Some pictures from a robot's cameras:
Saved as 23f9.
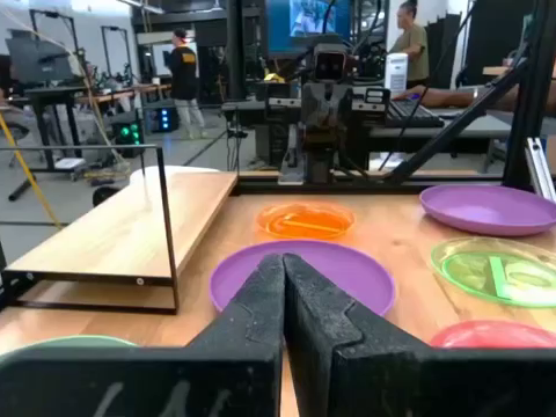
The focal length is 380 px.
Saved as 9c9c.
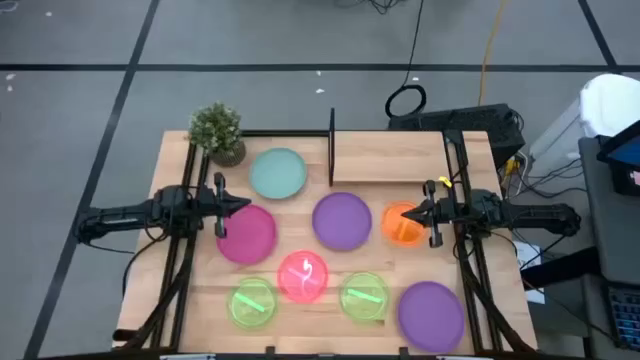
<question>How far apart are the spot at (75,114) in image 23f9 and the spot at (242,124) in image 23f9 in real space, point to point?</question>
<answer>372.0 cm</answer>
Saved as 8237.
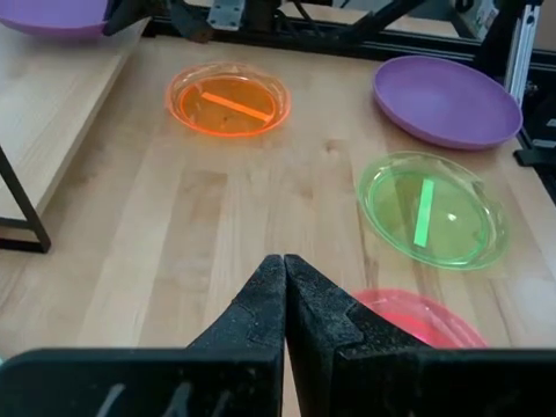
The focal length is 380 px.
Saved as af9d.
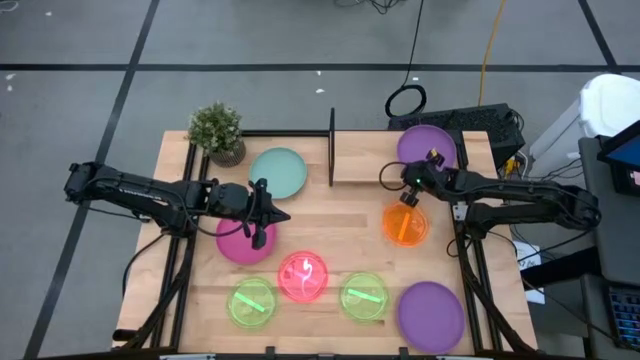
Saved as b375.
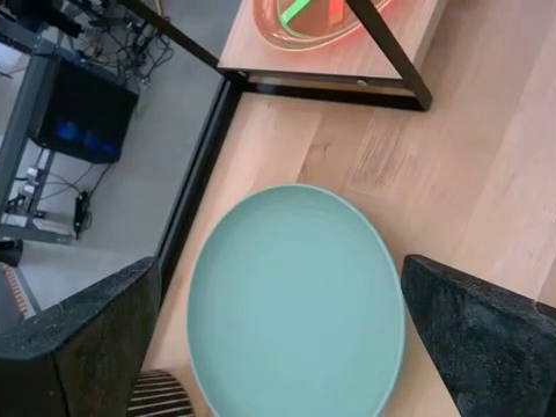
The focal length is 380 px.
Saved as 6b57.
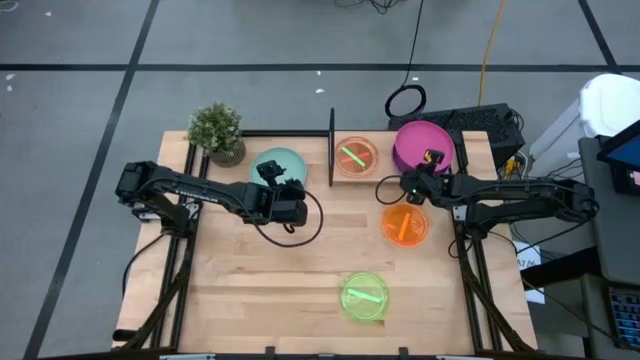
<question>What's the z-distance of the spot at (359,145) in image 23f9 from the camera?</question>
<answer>105.6 cm</answer>
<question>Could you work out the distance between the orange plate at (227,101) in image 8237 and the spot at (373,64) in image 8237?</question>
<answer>25.9 cm</answer>
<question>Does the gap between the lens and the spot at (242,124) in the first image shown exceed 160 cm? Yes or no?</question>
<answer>no</answer>
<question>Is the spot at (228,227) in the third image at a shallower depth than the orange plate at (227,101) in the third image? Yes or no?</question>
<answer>yes</answer>
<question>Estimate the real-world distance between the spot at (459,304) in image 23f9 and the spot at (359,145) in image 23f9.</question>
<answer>70.6 cm</answer>
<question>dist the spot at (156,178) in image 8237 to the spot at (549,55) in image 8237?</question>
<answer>69.0 cm</answer>
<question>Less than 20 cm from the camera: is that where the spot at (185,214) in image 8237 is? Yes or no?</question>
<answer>no</answer>
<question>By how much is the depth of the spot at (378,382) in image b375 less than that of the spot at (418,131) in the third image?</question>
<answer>24.6 cm</answer>
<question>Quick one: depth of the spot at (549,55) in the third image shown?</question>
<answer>67.1 cm</answer>
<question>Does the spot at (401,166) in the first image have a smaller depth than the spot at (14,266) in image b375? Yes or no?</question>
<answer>yes</answer>
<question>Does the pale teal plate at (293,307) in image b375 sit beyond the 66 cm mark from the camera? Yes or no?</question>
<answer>no</answer>
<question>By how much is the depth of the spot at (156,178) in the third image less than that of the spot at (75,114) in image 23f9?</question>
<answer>367.0 cm</answer>
